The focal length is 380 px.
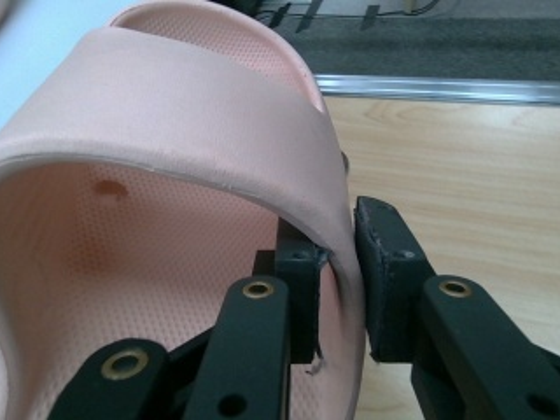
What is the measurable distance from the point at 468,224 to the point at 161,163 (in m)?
0.251

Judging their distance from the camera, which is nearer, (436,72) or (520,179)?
(520,179)

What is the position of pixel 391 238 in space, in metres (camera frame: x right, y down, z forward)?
(0.025, 0.006, 0.082)

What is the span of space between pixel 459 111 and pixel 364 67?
3.522 ft

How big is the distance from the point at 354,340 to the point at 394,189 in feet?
0.738

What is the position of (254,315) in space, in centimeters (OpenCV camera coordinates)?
(-0.4, 1.8, 6.5)

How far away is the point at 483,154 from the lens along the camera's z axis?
11.47 inches

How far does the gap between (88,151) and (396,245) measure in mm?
63

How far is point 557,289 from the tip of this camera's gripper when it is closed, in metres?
0.203

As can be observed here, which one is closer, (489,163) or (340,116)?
(489,163)

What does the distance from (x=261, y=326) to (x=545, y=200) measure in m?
0.275

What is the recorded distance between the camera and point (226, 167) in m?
0.075

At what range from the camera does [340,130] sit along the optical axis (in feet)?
1.139

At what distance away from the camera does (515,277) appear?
0.240 metres

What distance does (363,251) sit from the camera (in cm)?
9.0

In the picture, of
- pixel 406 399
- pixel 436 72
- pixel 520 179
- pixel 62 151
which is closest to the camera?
pixel 62 151

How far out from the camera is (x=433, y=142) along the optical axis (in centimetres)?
31.1

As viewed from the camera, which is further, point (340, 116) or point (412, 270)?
point (340, 116)

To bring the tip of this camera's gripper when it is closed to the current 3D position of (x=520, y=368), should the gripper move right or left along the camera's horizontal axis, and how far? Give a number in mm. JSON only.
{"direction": "right", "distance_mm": 17}

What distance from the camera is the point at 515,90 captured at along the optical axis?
1071mm

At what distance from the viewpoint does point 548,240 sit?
9.62 inches

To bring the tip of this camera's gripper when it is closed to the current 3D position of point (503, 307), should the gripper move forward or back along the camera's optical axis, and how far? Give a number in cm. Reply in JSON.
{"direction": "forward", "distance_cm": 12.2}

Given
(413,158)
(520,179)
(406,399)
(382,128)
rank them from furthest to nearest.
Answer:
(382,128), (413,158), (520,179), (406,399)

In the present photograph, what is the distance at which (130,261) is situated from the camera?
16.5 cm

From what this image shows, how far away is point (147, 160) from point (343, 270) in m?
0.048

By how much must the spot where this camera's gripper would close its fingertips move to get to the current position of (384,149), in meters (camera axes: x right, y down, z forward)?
(0.074, -0.058, 0.211)

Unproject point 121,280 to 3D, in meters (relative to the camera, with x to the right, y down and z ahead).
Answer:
(-0.064, 0.029, 0.159)
